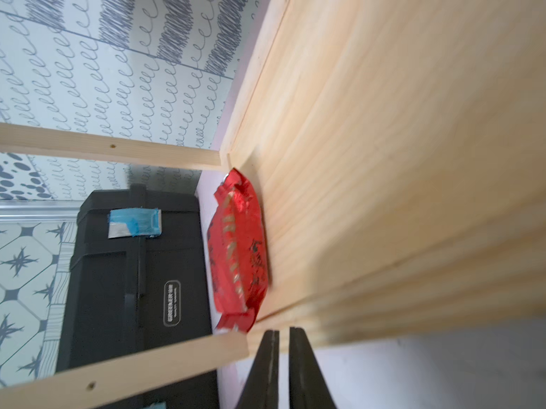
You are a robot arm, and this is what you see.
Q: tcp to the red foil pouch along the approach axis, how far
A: 6.0 cm.
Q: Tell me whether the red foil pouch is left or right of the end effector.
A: Left.
